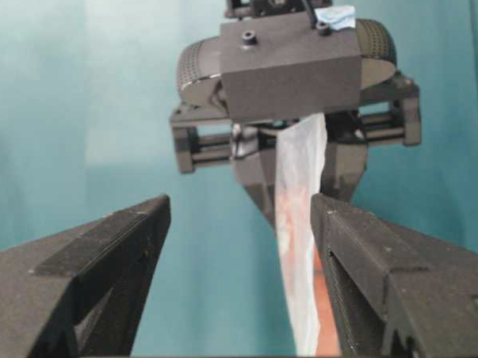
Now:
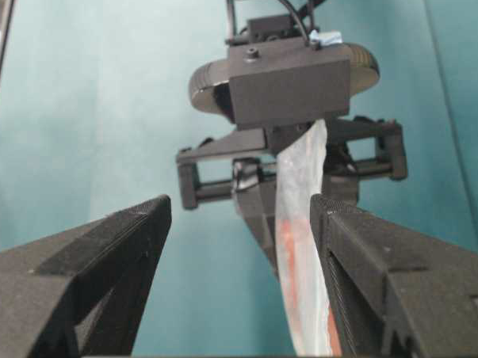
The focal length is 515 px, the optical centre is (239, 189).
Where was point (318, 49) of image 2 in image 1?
[325, 34]
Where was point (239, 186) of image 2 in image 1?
[238, 152]
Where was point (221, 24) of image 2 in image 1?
out of view
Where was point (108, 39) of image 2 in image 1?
out of view
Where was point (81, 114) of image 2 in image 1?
[69, 31]
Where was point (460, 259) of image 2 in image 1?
on the gripper
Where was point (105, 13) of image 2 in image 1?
out of view
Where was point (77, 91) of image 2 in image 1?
[63, 3]
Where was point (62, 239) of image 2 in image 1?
on the gripper
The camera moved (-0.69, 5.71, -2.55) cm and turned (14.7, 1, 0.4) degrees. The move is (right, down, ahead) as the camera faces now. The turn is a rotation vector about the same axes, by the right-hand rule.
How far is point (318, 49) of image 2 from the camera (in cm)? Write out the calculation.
Match in image 1: (325, 34)
Lens distortion: small
With the camera's turn undone = (325, 34) rotated by (-14.7, -1, -0.4) degrees = (312, 170)
Disparity in y = 170 − 49 = 121 px
Pixels from centre = 170 − 189 = -19 px
Depth = (focal length × move down − pixels from centre × move ahead) ÷ disparity = (515 × 5.71 − (-19) × (-2.55)) ÷ 121 = (2940.65 − 48.45) ÷ 121 = 2892.2 ÷ 121 = 23.9 cm
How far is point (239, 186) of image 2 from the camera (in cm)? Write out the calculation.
Match in image 1: (238, 152)
Lens distortion: small
With the camera's turn undone = (238, 152) rotated by (-14.7, -1, -0.4) degrees = (229, 285)
Disparity in y = 285 − 186 = 99 px
Pixels from centre = 285 − 189 = 96 px
Depth = (focal length × move down − pixels from centre × move ahead) ÷ disparity = (515 × 5.71 − 96 × (-2.55)) ÷ 99 = (2940.65 − (-244.8)) ÷ 99 = 3185.45 ÷ 99 = 32.2 cm
